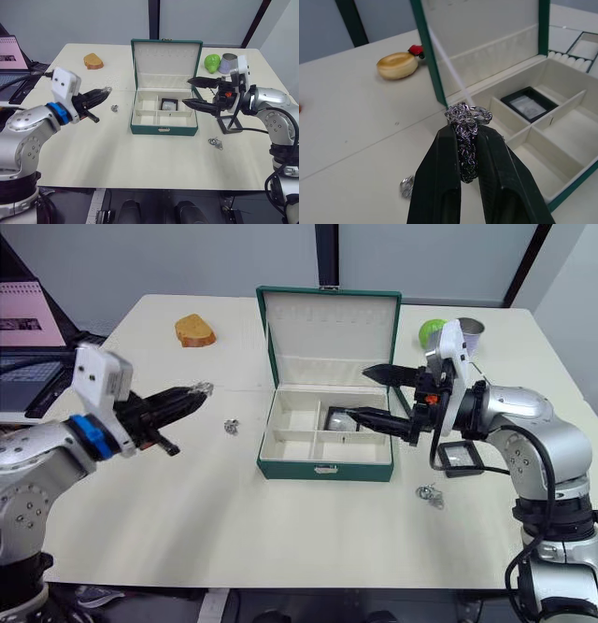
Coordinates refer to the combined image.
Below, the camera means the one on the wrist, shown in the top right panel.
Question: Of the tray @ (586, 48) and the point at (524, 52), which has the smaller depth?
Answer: point at (524, 52)

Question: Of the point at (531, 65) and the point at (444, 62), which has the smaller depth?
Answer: point at (444, 62)

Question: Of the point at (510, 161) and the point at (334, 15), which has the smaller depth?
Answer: point at (510, 161)

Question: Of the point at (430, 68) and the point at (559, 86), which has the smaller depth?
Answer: point at (430, 68)

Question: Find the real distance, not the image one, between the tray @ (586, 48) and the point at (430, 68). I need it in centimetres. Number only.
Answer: 44.2

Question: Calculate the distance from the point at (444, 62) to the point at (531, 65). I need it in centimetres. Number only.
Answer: 16.1

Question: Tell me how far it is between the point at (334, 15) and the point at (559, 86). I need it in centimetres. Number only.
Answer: 103.3

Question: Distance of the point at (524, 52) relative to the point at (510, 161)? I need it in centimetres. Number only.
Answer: 31.8

